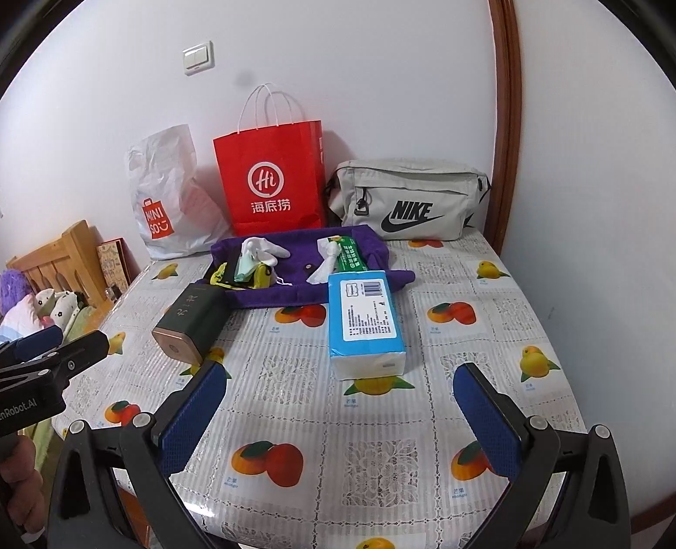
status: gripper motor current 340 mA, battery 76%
Need to know the nearer one: point (503, 356) or point (179, 141).
Answer: Point (503, 356).
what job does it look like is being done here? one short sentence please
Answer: it looks like someone is using hand-held grippers to handle or tidy the items on the table.
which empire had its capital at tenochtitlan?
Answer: the aztec empire
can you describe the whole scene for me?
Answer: a table with a fruit-patterned cover stands against a white wall, with a white plastic bag, a red paper bag and a pale nike bag lined up at the back. in front of them are a purple cloth holder with small items in it, a dark box and a blue and white box. black gripper jaws with blue pads reach in from the front, and there's a wooden chair or bed frame with soft toys off to the left.
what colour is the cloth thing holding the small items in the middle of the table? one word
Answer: purple
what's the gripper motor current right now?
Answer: the gripper motor current is 340 mA.
